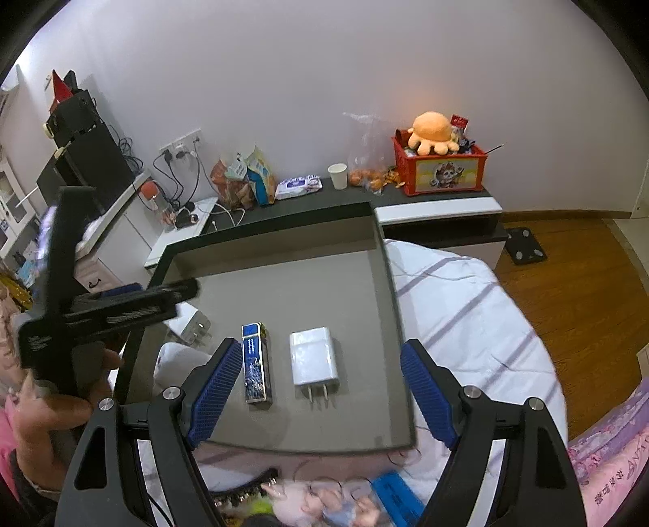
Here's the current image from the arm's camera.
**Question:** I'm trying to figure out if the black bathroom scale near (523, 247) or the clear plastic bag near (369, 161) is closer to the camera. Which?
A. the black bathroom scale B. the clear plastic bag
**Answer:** B

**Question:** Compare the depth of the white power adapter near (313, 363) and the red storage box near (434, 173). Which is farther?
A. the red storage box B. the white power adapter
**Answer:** A

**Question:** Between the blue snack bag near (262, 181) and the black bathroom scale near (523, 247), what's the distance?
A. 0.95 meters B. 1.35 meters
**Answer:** B

